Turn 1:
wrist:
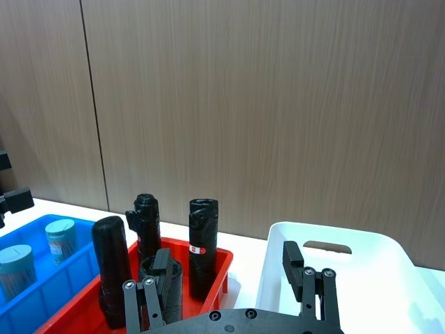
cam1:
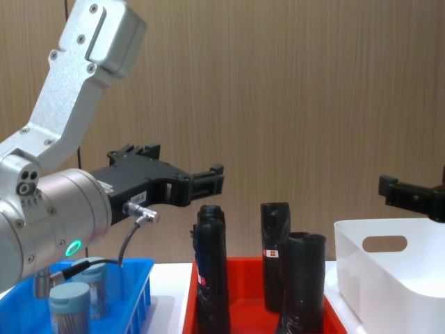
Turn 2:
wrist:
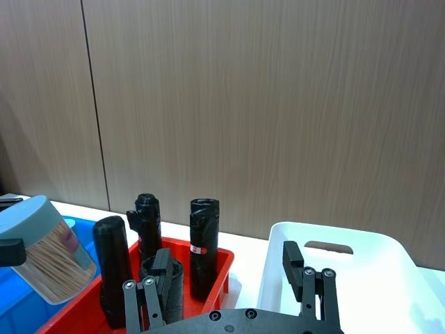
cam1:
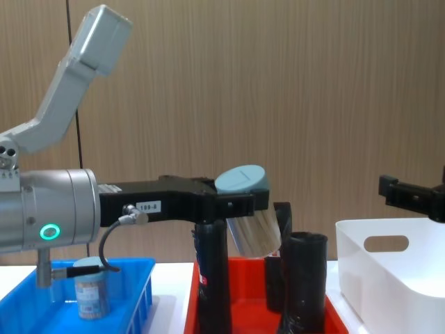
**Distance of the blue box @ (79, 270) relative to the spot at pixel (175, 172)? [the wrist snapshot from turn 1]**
Between the spot at pixel (175, 172) and the blue box @ (79, 270), the distance is 28 cm.

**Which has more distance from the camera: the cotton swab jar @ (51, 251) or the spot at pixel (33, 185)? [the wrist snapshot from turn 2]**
Measured from the camera, the farther of the spot at pixel (33, 185) and the cotton swab jar @ (51, 251) is the spot at pixel (33, 185).

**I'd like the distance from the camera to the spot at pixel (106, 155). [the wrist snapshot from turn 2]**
The spot at pixel (106, 155) has a depth from the camera of 69 cm.

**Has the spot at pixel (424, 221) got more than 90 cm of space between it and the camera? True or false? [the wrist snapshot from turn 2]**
False

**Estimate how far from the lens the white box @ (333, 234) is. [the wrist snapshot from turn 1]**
As far as I can tell, the white box @ (333, 234) is 46 cm from the camera.

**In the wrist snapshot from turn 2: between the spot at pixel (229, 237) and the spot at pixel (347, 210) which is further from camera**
In terms of distance to the camera, between the spot at pixel (229, 237) and the spot at pixel (347, 210) the larger belongs to the spot at pixel (229, 237).

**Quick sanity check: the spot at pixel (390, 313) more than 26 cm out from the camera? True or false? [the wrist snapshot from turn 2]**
True

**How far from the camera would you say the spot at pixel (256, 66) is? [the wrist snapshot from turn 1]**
As far as I can tell, the spot at pixel (256, 66) is 51 cm from the camera.

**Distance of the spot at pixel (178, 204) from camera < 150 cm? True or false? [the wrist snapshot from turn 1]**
True

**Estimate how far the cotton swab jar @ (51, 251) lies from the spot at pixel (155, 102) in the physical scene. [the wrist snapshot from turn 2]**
The Euclidean distance from the spot at pixel (155, 102) to the cotton swab jar @ (51, 251) measures 44 cm.

